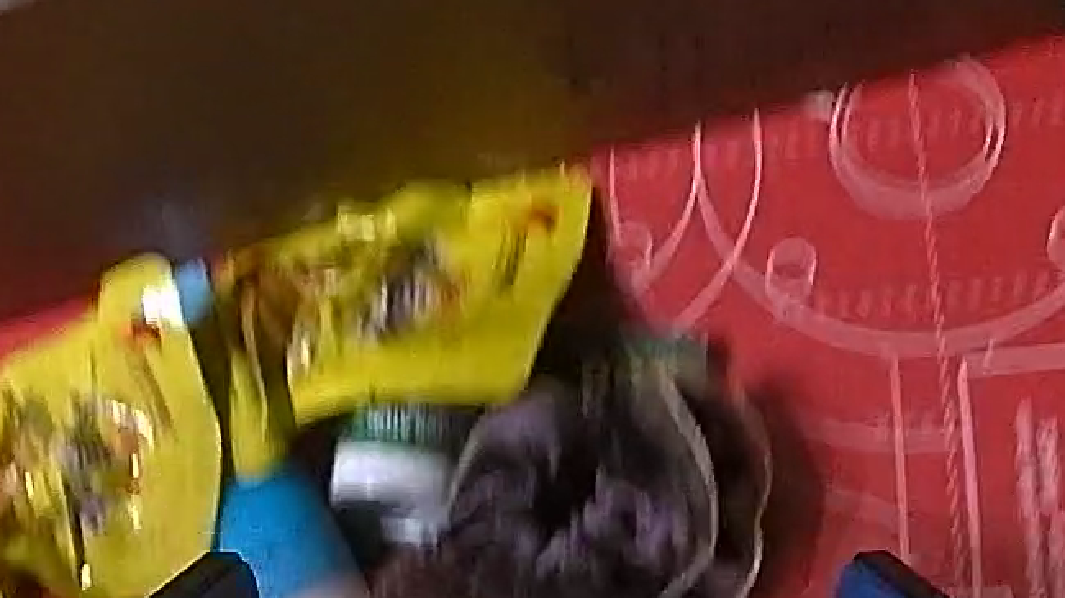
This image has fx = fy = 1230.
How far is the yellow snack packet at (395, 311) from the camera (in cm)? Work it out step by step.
Actual size: about 9.0 cm
Opposite edges: (227, 363), (581, 256)
Size in the image = sqrt((581 - 227)^2 + (363 - 256)^2) = 370 px
Depth = focal length * actual size / size in the image = 1230 * 9.0 / 370 = 29.9 cm
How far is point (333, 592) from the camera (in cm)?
26.0
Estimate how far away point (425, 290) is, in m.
0.294
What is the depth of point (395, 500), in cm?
26.2
